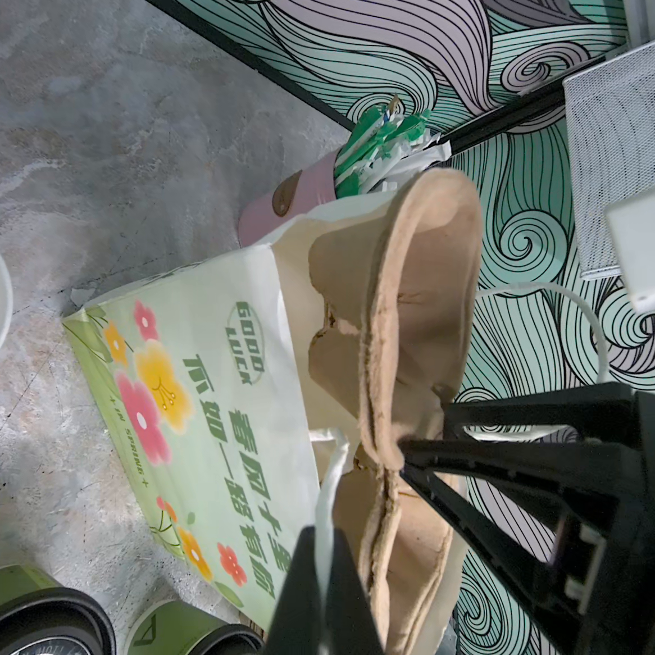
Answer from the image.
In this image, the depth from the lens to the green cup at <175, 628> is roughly 30.0 centimetres.
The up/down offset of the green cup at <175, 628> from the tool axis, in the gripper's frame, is 24.6 centimetres down.
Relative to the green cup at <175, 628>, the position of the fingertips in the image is higher.
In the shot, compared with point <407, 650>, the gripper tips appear higher.
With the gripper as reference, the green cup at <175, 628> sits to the left.
